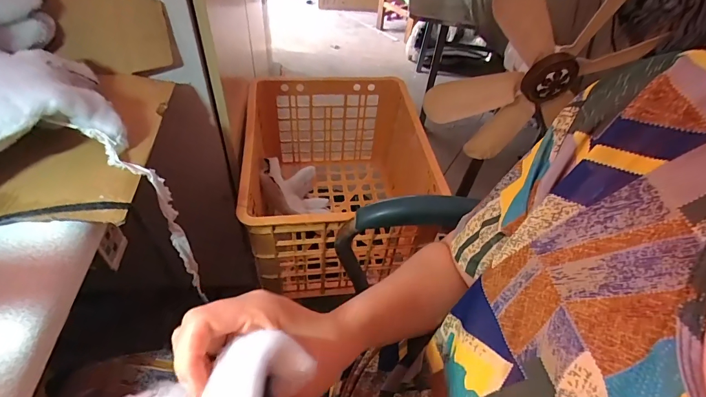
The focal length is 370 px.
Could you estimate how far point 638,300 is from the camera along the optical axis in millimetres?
195

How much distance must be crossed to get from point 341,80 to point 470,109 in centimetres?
34.2

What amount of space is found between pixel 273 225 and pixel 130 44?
31.9 centimetres

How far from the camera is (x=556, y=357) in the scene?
0.234m

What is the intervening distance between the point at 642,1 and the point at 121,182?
1.306 m

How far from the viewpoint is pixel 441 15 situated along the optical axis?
121.6cm

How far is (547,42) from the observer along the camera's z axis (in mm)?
724

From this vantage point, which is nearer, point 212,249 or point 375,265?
point 375,265

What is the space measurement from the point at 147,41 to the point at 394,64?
1.791m

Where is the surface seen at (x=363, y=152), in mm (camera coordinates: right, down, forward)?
(32, -138, 1104)

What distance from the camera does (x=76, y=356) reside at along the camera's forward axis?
3.148 ft

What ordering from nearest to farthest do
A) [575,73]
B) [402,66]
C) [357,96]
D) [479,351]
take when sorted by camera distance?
[479,351] → [575,73] → [357,96] → [402,66]

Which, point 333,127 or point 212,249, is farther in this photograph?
point 212,249

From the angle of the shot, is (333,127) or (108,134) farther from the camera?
(333,127)

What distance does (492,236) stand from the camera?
315 mm

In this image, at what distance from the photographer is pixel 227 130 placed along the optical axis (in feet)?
2.133

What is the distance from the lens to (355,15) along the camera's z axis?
263.8 cm

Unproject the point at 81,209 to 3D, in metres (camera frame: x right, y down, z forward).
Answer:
(-0.245, 0.010, 0.333)

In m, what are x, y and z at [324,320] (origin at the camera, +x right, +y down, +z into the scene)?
(-0.020, 0.086, 0.260)

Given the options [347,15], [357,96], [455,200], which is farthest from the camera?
[347,15]

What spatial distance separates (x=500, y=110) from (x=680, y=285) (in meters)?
0.686

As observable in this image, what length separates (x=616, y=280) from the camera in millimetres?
207

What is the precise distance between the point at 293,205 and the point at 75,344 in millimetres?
694
